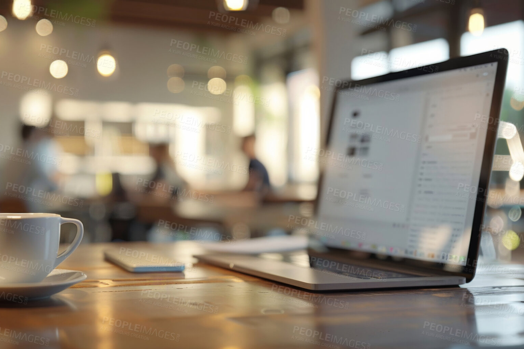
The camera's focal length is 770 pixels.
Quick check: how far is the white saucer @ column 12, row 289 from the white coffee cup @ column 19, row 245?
43 mm
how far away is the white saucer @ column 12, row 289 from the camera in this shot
675 mm
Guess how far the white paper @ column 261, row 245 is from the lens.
1058 mm
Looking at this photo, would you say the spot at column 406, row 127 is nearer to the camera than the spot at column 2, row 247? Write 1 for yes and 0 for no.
0
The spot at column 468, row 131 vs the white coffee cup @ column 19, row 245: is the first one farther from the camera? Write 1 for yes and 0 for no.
1
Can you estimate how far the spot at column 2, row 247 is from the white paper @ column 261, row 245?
446 mm
